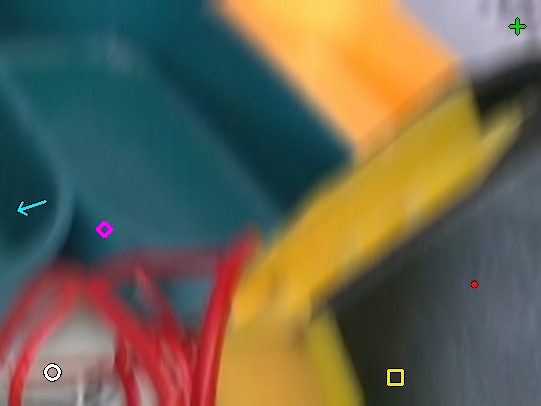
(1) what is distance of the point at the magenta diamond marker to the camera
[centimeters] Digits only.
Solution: 25.2
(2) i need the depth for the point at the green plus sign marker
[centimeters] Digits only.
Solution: 71.4
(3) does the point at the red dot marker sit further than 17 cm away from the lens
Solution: no
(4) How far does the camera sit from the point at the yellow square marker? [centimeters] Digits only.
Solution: 8.2
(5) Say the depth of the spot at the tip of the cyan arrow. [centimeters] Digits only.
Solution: 28.2
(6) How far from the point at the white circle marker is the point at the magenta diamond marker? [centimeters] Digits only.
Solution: 6.7
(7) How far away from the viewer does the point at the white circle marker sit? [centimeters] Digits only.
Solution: 26.8
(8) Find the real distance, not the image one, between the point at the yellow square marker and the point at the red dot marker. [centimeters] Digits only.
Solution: 1.5
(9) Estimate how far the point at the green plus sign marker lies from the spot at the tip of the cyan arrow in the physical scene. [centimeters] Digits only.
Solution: 58.3
